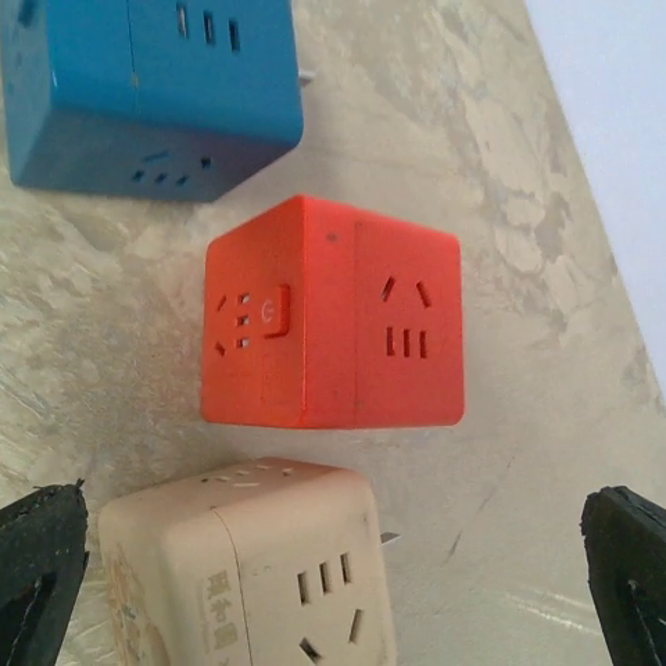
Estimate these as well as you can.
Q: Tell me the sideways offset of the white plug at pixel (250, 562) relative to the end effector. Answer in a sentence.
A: The left/right gap between the gripper fingers and the white plug at pixel (250, 562) measures 0.018m to the left.
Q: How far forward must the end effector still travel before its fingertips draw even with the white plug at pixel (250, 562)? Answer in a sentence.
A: In the pointing direction, the distance still to close between the jaws and the white plug at pixel (250, 562) is 0.012m.
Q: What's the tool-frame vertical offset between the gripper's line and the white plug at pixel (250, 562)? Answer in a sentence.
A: To bring the jaws onto the white plug at pixel (250, 562) vertically in the wrist view, the gripper should travel 0.025m down.
